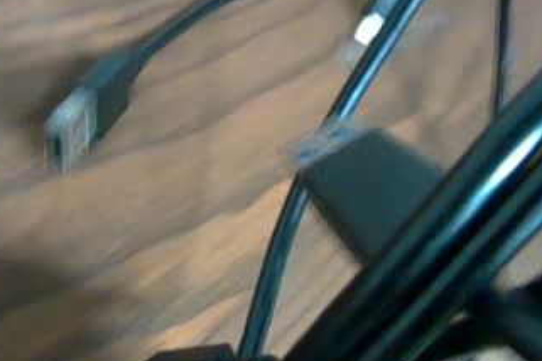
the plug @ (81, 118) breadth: 1.3 centimetres
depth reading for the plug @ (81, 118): 13.9 centimetres
